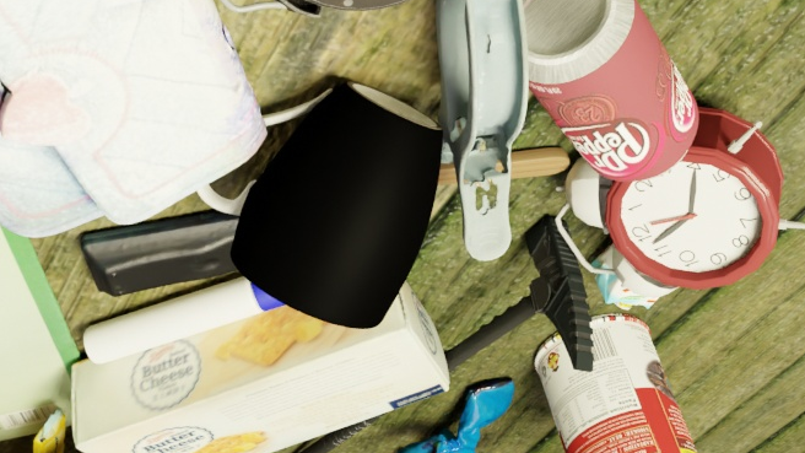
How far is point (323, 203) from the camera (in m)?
0.504
